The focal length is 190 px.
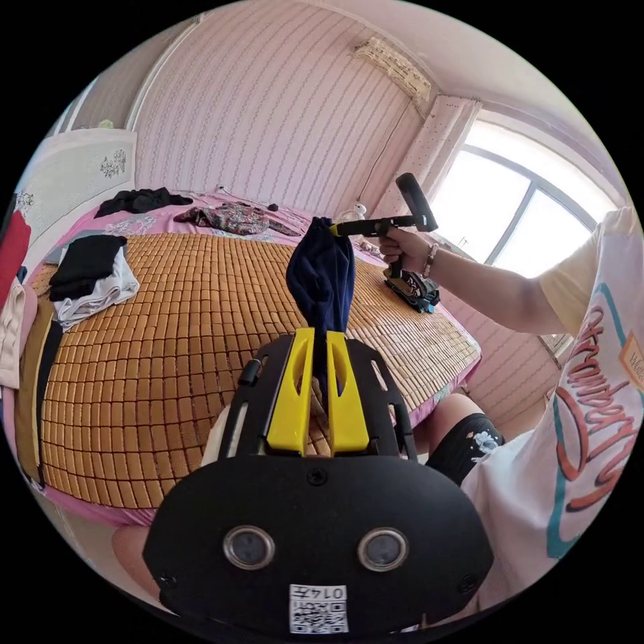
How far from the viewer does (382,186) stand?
73.65 inches

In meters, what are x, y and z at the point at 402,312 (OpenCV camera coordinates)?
(0.344, -0.067, 0.796)

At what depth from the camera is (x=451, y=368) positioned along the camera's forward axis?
0.629 metres

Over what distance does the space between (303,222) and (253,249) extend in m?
0.796

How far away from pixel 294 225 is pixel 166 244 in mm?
853

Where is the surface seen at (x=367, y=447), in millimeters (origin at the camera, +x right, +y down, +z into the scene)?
(15, 44, 60)

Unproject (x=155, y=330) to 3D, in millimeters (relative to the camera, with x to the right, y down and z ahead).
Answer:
(-334, 6, 281)

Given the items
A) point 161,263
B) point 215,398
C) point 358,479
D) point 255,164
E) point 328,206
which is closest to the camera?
point 358,479

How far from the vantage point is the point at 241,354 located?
1.099 ft

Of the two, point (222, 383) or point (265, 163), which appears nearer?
point (222, 383)

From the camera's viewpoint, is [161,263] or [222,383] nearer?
[222,383]

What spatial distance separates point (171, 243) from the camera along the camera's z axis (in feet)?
1.627

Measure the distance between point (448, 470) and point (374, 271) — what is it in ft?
3.317

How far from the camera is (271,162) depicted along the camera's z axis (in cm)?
128.1

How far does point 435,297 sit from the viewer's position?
0.924 meters

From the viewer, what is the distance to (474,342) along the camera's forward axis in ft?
3.236

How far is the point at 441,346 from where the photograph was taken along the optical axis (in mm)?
723

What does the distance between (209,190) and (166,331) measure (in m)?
1.693

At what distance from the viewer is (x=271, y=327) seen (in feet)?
1.381

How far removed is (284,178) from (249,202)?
49.0 cm

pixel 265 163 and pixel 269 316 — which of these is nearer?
pixel 269 316

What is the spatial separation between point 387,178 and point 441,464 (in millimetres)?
2645

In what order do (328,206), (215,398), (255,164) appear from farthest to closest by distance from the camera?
(328,206) → (255,164) → (215,398)
